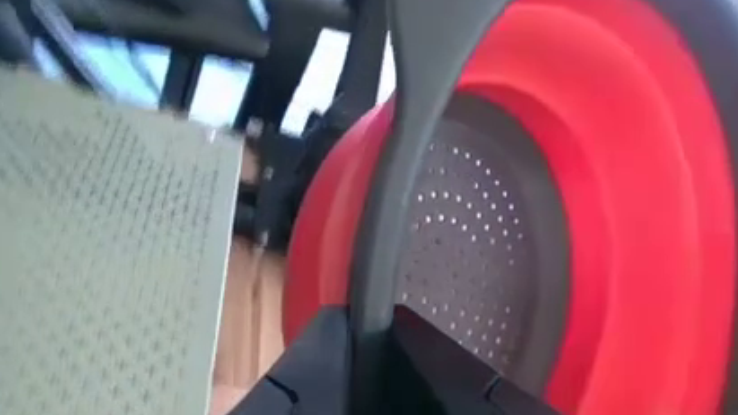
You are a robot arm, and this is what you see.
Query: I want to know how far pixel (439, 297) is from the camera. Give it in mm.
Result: Approximately 181 mm.
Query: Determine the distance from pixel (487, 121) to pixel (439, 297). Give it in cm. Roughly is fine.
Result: Approximately 6 cm.
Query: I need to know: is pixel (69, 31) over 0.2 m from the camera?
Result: Yes.
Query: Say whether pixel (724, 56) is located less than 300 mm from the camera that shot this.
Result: Yes.
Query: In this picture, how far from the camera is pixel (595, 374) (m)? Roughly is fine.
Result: Approximately 0.21 m.
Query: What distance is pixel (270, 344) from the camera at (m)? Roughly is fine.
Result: Approximately 0.54 m.
